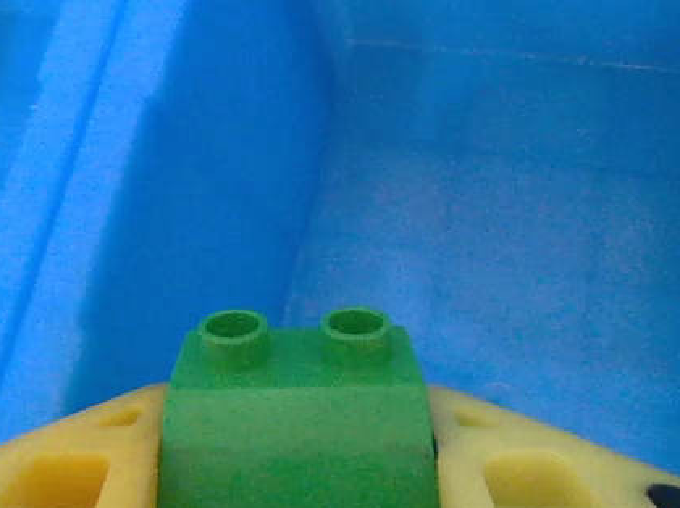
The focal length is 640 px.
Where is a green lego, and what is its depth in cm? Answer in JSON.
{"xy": [298, 450], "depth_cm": 6.7}
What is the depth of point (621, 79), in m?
0.185
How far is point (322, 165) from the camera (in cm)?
20.1
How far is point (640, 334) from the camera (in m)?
0.166
